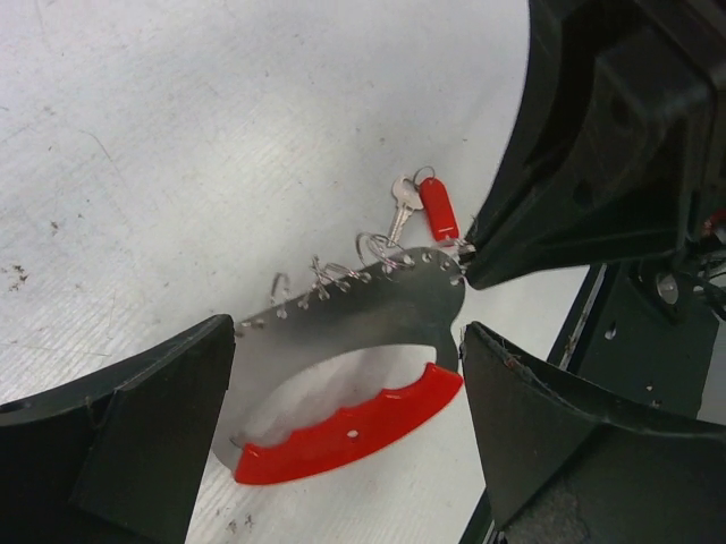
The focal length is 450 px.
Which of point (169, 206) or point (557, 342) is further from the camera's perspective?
point (557, 342)

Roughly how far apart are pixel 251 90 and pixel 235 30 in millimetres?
39

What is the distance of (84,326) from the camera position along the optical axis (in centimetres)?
19.8

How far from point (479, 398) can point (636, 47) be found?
9.2 centimetres

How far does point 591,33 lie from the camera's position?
112 millimetres

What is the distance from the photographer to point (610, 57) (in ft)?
0.321

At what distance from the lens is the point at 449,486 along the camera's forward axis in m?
0.262

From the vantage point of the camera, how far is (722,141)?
100mm

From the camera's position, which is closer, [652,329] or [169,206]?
[169,206]

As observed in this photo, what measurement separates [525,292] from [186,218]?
0.233 metres

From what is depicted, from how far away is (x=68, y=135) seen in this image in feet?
0.693

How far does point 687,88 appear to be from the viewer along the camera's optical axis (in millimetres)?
90

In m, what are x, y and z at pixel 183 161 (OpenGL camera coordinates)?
(-0.093, 0.061, -0.233)

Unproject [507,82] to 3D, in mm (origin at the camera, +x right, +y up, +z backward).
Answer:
(120, 160, -362)

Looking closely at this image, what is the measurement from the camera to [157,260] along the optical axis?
0.217 metres

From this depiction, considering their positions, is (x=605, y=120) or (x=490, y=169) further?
(x=490, y=169)

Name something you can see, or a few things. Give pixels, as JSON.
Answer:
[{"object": "keyring", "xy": [437, 209]}]

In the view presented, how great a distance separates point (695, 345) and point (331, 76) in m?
0.392
